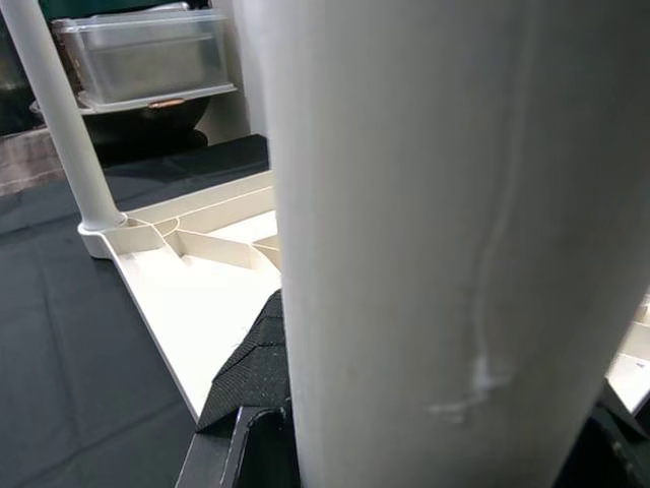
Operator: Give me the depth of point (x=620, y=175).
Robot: 4.2 cm
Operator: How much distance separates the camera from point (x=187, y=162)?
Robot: 74.1 cm
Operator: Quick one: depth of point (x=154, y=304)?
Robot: 36.9 cm
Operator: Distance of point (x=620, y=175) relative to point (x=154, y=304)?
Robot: 38.0 cm
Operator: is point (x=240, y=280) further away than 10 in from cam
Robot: yes
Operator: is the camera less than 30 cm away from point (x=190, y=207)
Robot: no
